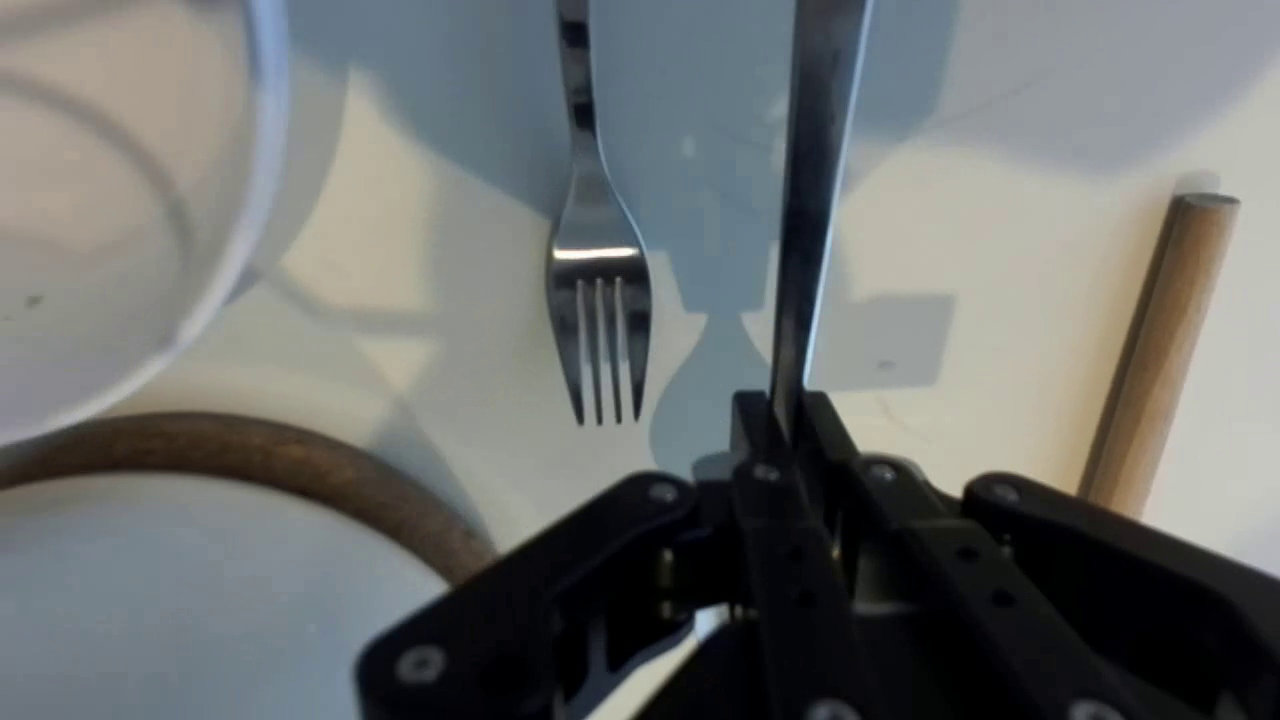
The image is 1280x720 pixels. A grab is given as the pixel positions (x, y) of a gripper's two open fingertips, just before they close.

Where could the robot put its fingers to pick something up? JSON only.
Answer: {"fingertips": [[1091, 363], [1210, 354]]}

